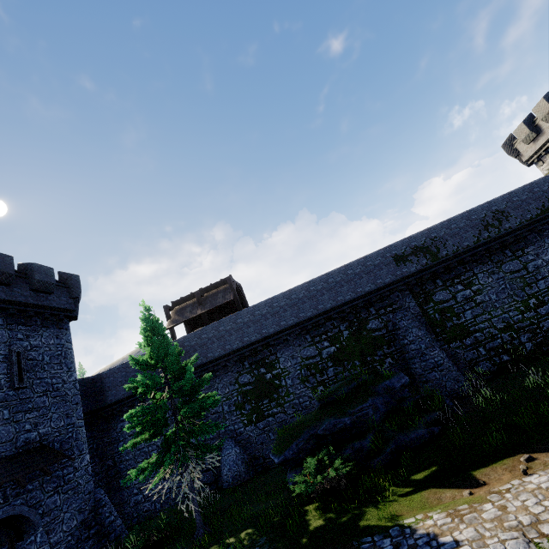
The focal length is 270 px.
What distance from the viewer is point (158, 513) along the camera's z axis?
1897cm

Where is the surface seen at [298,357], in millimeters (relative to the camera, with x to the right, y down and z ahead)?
(1704, 5979, 19828)

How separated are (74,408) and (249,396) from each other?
10.9 meters

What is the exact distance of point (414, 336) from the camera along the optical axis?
17844 millimetres

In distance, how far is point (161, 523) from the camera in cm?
1383

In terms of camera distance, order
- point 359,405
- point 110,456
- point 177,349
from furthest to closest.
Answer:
point 110,456 → point 177,349 → point 359,405

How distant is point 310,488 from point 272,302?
12.1 metres

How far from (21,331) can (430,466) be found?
21466 mm

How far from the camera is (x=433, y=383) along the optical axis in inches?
646

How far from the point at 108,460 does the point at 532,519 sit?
2447 cm

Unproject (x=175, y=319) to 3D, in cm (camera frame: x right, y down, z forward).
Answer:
(-814, 370, 2256)

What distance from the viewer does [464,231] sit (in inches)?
762

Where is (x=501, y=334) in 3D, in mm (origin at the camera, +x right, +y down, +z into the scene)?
(14684, 3858, 17766)

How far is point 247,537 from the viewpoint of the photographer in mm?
10188

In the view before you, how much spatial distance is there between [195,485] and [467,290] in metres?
19.8

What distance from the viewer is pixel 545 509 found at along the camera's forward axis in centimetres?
629

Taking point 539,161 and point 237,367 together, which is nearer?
point 237,367

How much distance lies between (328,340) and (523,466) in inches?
477

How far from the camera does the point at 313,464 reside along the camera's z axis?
1102cm

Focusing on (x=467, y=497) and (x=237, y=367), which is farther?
(x=237, y=367)

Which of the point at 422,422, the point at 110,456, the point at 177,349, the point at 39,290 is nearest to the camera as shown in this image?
the point at 422,422

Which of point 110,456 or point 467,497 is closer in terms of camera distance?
point 467,497

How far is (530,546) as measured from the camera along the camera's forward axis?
5680 millimetres
